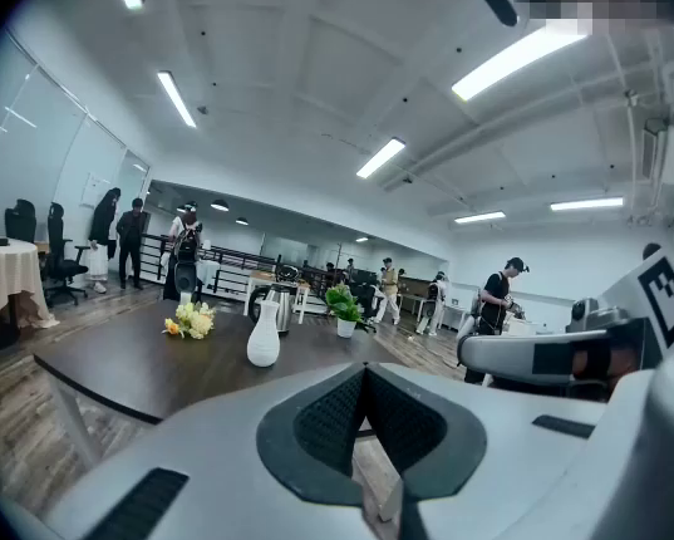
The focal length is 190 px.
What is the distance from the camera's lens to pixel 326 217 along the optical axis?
13.553 feet

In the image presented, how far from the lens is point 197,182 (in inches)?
129.63

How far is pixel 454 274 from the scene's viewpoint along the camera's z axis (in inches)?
193.59

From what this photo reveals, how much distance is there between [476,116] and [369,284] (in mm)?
3232

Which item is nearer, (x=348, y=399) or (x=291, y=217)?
(x=348, y=399)

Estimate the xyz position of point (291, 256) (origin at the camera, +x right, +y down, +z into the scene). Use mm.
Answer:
(-1200, -350, 5008)

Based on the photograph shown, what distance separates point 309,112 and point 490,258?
17.130 ft

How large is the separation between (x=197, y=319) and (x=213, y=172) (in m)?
4.012

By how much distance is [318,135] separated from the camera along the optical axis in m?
3.240

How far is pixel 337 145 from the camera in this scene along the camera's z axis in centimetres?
345.7

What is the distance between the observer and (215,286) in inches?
140.73

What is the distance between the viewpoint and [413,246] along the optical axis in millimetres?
4803

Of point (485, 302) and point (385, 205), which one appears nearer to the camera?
point (485, 302)

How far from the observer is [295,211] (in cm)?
394.2

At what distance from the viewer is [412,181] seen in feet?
9.413

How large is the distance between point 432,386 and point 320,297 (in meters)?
4.728

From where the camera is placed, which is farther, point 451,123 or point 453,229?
point 453,229

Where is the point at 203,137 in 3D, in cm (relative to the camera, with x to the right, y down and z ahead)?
(-278.6, -268.1, 308.0)

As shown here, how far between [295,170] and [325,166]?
65.1 centimetres

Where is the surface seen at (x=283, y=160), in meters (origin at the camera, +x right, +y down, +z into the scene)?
(-1.158, -2.270, 3.617)

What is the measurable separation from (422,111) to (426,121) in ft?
0.638

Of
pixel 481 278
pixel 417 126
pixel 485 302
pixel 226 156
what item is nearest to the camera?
pixel 485 302

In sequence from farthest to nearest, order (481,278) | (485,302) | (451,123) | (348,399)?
(481,278) → (451,123) → (485,302) → (348,399)
